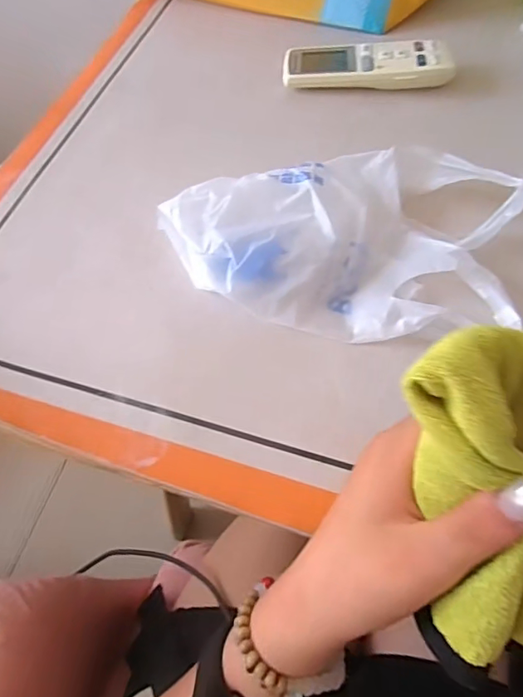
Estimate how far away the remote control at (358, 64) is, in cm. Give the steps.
Opposite edges: (282, 70), (455, 64)
Real size across the line of sight: about 15.9 cm
Size in the image = sqrt((455 - 282)^2 + (70 - 64)^2) = 173 px
Focal length: about 480 px
Distance = focal length * real size / size in the image = 480 * 15.9 / 173 = 44.1 cm
